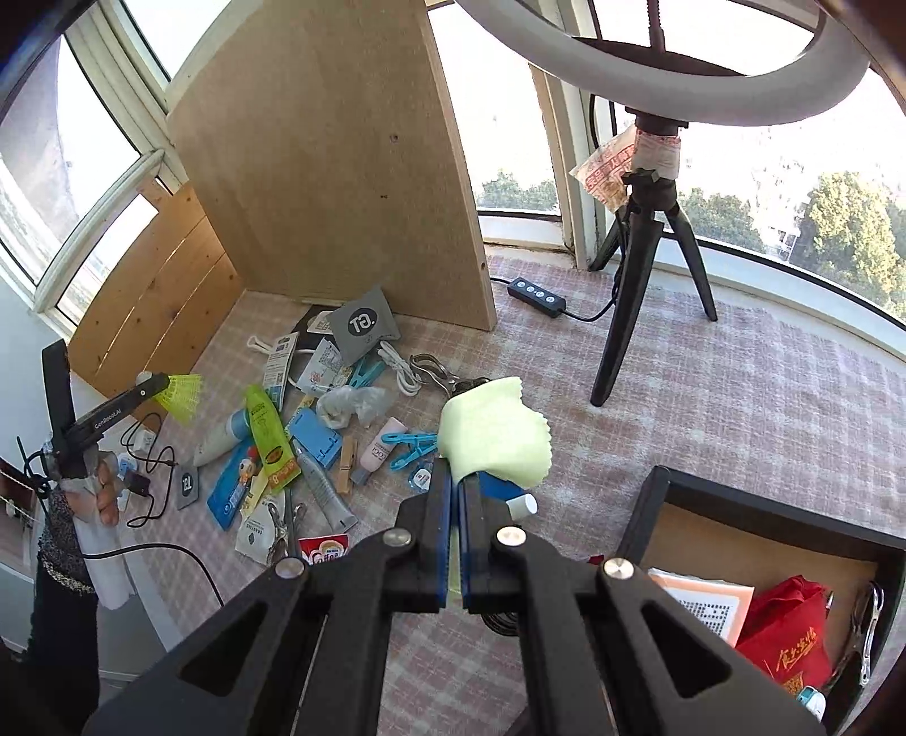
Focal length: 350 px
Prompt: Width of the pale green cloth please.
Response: 45 mm

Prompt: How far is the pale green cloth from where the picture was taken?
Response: 131 mm

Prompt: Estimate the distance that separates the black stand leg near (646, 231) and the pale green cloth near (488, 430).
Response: 175 mm

